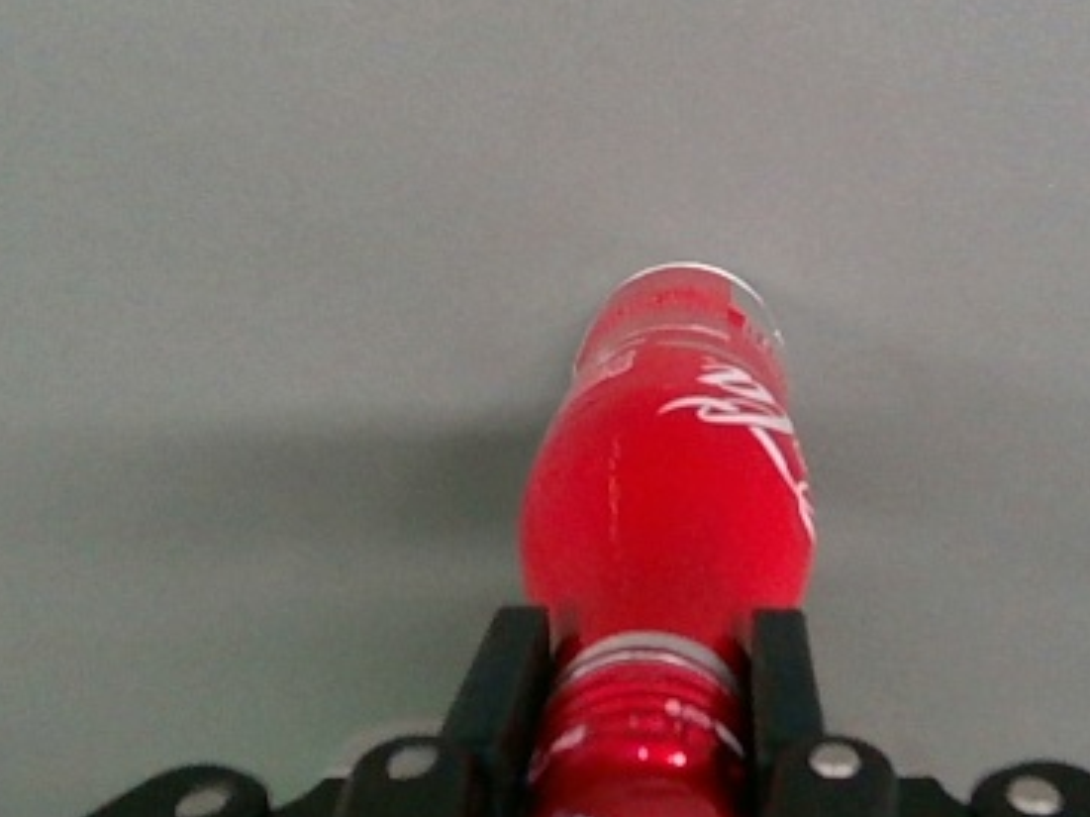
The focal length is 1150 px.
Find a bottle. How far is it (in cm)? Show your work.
Position in the image: (669, 530)
Endpoints: (536, 601), (797, 601)
Size in pixels = 797 − 536 = 261 px
Real size ≈ 3.7 cm
Depth = focal length × real size / size in pixels = 1150 × 3.7 / 261 = 16.3 cm
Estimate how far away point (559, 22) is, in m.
0.286
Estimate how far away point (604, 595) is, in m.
0.147
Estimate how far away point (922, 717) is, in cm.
33.4
